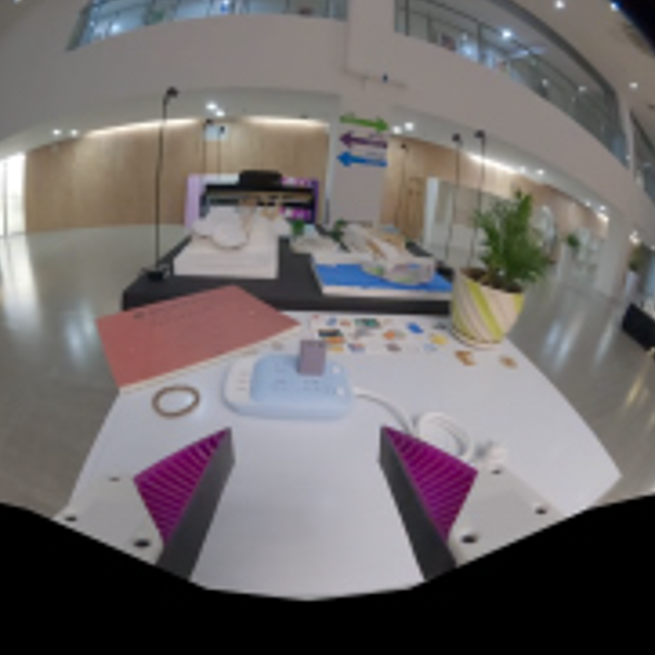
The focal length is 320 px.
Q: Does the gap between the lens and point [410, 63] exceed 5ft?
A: Yes.
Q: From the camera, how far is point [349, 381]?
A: 1.7ft.
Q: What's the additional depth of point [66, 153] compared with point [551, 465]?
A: 11.6ft.
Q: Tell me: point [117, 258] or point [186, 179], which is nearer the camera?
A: Point [117, 258].
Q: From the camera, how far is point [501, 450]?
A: 1.2ft.
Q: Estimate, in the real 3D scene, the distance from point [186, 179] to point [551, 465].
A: 19.8ft.
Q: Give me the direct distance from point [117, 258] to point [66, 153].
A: 11.7ft.
